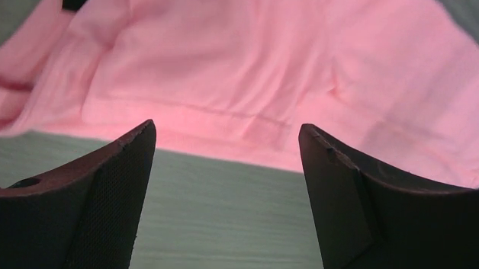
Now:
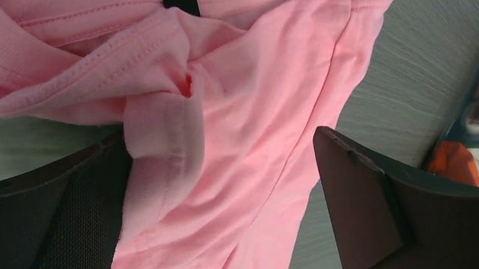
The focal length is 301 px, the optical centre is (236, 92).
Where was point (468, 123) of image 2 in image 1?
out of view
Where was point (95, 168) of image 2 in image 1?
on the gripper
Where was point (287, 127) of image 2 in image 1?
out of view
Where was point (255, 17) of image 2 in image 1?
out of view
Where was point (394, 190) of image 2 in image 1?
on the gripper
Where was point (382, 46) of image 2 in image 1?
out of view
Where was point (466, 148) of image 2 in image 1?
out of view
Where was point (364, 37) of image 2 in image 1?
out of view
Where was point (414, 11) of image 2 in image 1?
out of view
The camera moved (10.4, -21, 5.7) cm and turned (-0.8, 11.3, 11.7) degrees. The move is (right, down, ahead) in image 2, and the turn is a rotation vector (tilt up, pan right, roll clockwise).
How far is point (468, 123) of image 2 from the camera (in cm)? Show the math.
Match in image 1: out of view, so can't triangulate
Depth by eye ~ 48.3 cm
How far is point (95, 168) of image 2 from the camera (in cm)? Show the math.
Match in image 1: it moves with the camera, so can't triangulate
Depth by eye ~ 9.6 cm
